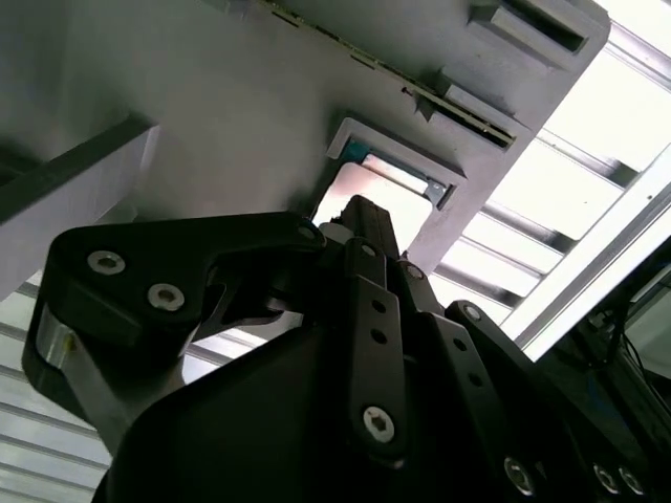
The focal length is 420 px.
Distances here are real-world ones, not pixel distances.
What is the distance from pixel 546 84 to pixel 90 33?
0.581 ft

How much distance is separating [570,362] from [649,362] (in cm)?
39.6

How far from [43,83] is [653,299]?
1313 millimetres

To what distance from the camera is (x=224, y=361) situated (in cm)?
25.7

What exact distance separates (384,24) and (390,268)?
9.1cm

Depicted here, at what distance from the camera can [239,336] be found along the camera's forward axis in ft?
0.810

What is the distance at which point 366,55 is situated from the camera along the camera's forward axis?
0.152 meters

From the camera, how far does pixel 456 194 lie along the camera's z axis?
0.565 feet

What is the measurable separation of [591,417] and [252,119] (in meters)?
1.807

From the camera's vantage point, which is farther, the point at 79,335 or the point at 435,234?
the point at 435,234

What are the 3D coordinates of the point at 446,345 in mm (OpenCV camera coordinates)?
(25, 22, 94)

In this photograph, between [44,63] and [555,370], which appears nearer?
[44,63]

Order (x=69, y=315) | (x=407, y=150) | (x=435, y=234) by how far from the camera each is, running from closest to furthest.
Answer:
(x=69, y=315) → (x=407, y=150) → (x=435, y=234)

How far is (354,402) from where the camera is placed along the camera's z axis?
6.6cm

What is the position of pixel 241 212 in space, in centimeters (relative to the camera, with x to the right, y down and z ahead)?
(-4.3, -1.7, 19.5)

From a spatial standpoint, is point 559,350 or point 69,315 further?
point 559,350

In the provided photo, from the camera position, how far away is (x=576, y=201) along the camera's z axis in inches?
7.57

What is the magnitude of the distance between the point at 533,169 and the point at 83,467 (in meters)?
0.381

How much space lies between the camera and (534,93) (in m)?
0.162

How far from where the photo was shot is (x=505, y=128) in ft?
0.477

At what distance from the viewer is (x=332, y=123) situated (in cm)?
17.2

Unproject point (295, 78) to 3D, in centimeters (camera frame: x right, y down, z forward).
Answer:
(-1.5, -6.7, 16.3)

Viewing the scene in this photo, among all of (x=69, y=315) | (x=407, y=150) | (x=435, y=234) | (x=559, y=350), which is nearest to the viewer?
(x=69, y=315)
